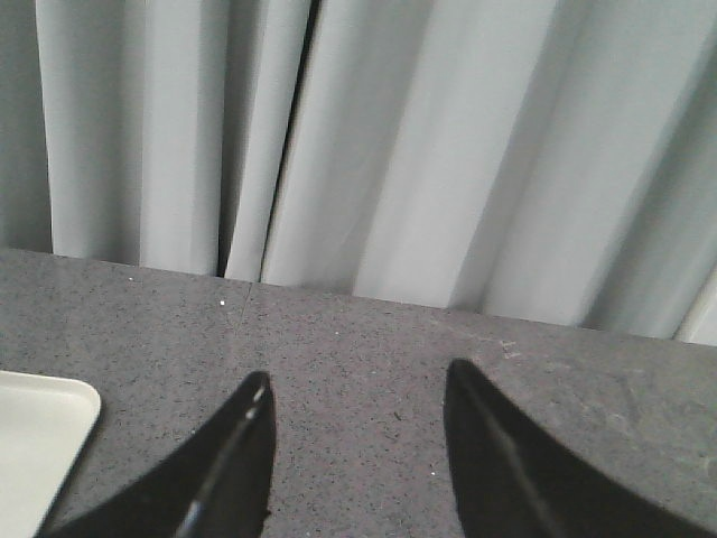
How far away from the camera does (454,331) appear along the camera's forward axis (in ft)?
2.128

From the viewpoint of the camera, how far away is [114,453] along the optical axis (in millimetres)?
429

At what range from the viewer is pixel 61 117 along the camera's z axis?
1.848 ft

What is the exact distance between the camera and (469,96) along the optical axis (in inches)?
22.52

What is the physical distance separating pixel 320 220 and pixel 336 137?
0.329 feet

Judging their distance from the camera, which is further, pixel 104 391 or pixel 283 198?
pixel 283 198

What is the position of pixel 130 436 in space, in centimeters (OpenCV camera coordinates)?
(-18.0, 14.4, 44.5)

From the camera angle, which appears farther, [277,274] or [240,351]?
[277,274]

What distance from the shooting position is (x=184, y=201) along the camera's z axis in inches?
23.94

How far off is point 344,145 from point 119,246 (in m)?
0.307

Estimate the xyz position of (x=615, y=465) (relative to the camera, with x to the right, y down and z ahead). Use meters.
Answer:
(0.238, 0.191, 0.508)

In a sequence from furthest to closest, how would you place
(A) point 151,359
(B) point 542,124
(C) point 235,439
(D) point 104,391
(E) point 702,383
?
(E) point 702,383
(B) point 542,124
(A) point 151,359
(D) point 104,391
(C) point 235,439

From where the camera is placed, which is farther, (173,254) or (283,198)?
(173,254)

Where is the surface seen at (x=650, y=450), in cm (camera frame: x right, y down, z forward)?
(28.3, 18.6, 53.3)

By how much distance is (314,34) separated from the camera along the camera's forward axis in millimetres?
533

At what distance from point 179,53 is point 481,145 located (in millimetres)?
316

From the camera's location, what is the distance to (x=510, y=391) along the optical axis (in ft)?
1.878

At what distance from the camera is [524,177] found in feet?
2.087

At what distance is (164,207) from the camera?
623 millimetres

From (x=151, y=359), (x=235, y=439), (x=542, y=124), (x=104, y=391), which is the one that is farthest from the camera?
(x=542, y=124)

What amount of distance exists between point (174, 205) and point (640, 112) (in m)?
0.510

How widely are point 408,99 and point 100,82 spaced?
0.320 metres

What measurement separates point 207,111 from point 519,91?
1.030ft
